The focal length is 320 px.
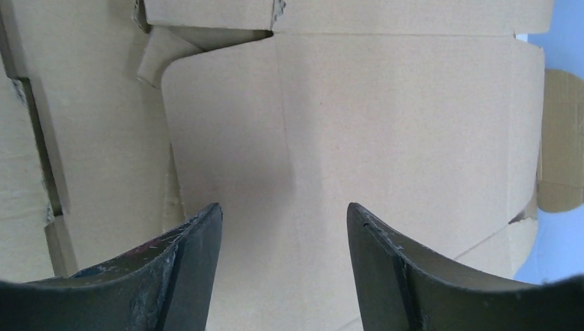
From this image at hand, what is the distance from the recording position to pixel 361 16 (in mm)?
194

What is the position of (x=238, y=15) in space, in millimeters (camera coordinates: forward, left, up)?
(158, 26, 74)

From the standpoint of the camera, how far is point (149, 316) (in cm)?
7.1

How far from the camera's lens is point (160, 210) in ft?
0.498

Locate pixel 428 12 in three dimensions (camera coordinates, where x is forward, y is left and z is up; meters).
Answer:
(0.222, -0.095, 0.106)

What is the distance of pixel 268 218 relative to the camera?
181 millimetres

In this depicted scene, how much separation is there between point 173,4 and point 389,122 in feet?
0.483

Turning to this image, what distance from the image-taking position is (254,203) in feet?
0.576

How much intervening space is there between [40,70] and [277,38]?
0.105 m

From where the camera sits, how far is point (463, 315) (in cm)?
5.1

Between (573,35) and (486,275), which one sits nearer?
(486,275)

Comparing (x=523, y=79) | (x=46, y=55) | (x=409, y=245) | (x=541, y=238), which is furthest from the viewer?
(x=541, y=238)

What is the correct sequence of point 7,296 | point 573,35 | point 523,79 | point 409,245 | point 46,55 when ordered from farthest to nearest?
point 573,35 > point 523,79 > point 46,55 > point 409,245 > point 7,296

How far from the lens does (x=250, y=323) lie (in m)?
0.185

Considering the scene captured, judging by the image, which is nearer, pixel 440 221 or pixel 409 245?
pixel 409 245

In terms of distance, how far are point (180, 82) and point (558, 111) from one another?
41.7cm

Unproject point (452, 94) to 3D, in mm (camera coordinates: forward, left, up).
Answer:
(248, -124, 55)

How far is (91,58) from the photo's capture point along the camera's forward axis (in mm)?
131

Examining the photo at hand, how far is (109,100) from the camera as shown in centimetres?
13.6

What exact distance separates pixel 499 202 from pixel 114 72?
1.057ft

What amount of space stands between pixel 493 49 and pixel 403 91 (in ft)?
0.367

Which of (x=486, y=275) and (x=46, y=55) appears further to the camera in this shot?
(x=46, y=55)

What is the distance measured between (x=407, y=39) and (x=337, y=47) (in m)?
0.060
